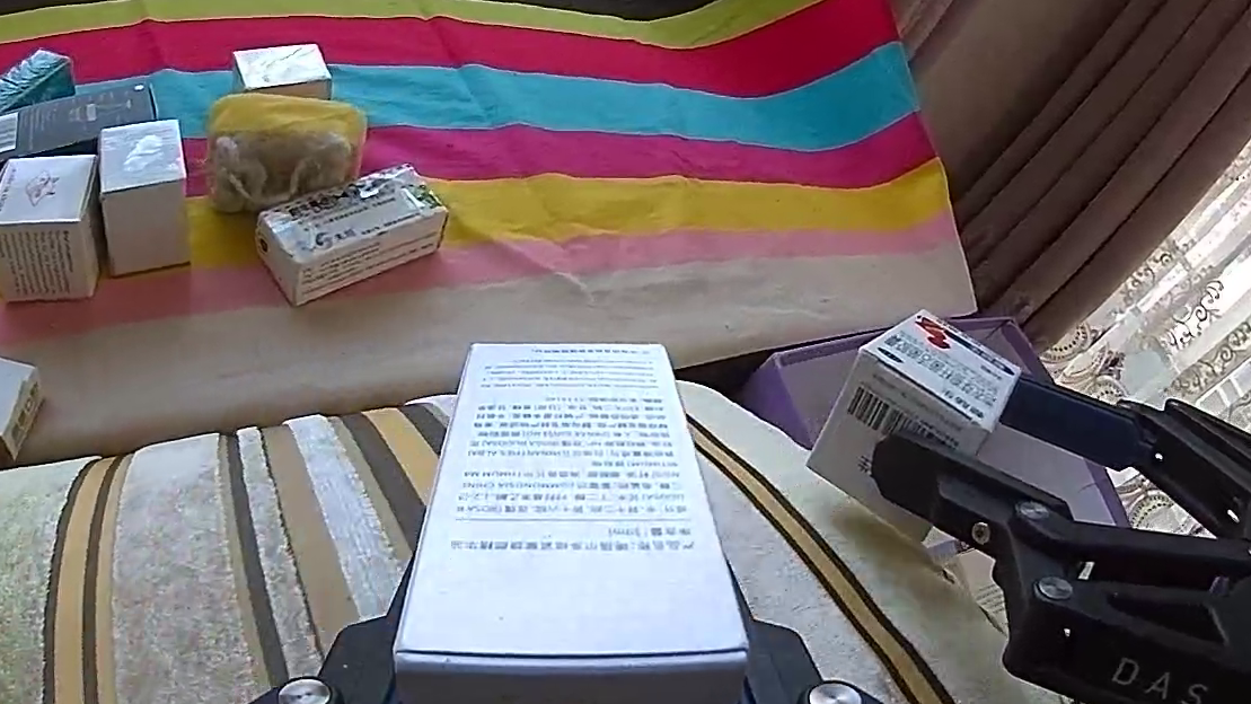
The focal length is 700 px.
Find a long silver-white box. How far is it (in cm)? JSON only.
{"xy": [566, 528], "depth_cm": 9.3}
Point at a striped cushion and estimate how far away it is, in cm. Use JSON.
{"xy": [14, 618], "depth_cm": 10.2}
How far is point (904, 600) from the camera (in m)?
0.161
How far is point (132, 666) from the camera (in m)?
0.102
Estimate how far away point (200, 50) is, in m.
0.323
